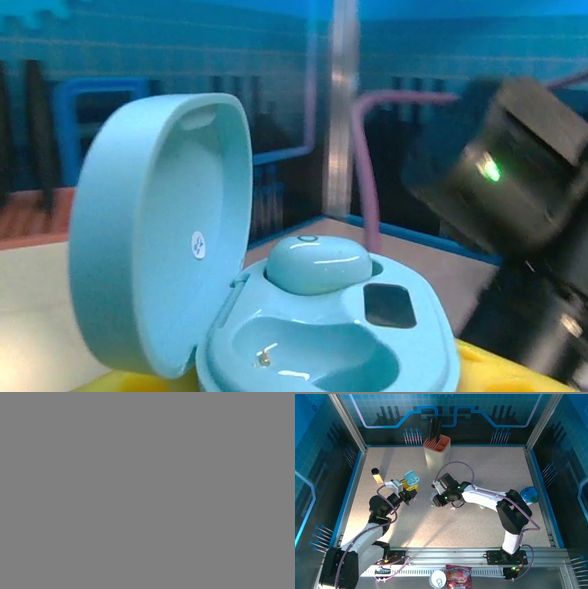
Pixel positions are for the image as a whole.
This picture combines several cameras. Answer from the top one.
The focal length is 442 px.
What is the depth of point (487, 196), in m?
0.19
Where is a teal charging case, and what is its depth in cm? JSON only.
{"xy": [324, 373], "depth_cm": 6.7}
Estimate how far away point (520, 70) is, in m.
0.73
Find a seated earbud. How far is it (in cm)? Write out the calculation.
Location: (318, 263)
Edges: (266, 265), (371, 265)
Apparent size = 371 − 266 = 105 px
Real size ≈ 2.0 cm
Depth = focal length × real size / apparent size = 442 × 2.0 / 105 = 8.4 cm
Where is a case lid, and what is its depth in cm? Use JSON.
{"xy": [159, 237], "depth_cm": 6.7}
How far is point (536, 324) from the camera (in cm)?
19.8
